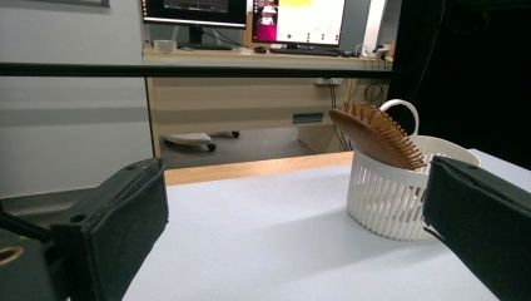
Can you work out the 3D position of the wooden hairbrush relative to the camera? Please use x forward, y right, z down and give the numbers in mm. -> (273, 114, -13)
